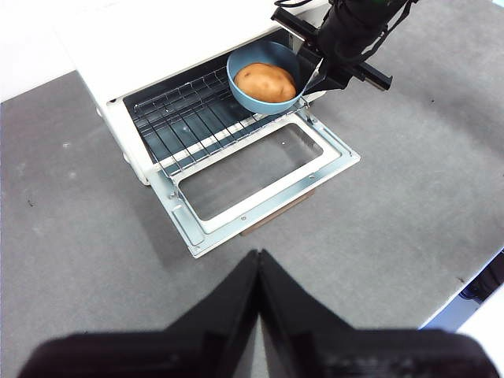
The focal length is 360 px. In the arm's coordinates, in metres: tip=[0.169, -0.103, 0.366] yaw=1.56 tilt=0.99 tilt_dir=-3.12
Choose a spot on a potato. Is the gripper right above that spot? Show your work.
Potato: at (266, 83)
Going straight down, the gripper lands: below the picture
Error right in the picture ~ 0.002 m
Error up in the picture ~ 0.369 m
Picture right, in the arm's axes = (cos(yaw), sin(yaw)) = (cos(1.56), sin(1.56)) = (0.011, 1.000)
Picture up, in the arm's axes = (-sin(yaw), cos(yaw)) = (-1.000, 0.011)
Move = error right * picture right + error up * picture up = 0.002 * (0.011, 1.000) + 0.369 * (-1.000, 0.011) = (-0.369, 0.006) m
Target = tip + move = (0.169, -0.103) + (-0.369, 0.006) = (-0.200, -0.097) m
Distance to move = sqrt((-0.369)**2 + 0.006**2) = 0.369 m
Lined up (within 0.02 m)? 0.369 >= 0.02, so no
